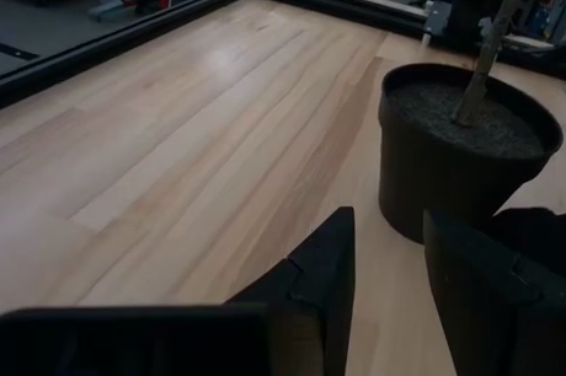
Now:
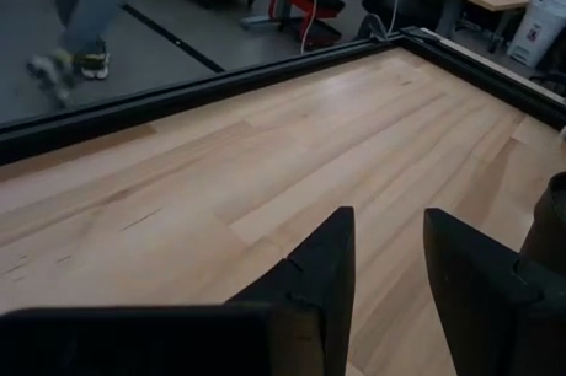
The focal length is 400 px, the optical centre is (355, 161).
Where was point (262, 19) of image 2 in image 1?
[114, 5]
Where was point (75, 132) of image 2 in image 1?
out of view
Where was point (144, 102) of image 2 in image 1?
out of view
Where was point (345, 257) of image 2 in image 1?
on the gripper
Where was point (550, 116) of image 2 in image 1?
[410, 28]
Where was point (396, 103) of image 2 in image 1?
[252, 51]
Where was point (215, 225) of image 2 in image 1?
[53, 223]
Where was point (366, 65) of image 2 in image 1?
[213, 20]
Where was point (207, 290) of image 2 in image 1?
[53, 290]
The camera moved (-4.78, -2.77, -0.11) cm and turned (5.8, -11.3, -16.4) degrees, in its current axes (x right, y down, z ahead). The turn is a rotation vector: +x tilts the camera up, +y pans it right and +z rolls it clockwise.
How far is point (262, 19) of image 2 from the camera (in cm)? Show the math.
Same point in image 1: (114, 5)
Lens distortion: small
Corrected for the turn = (114, 5) rotated by (-5.8, 11.3, 16.4) degrees = (258, 16)
Disparity in x = 258 - 262 = -4 px, too small to triangulate
Estimated depth ≈ 314.0 cm
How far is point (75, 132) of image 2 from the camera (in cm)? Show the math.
Same point in image 1: out of view, so can't triangulate
Estimated depth ≈ 29.6 cm
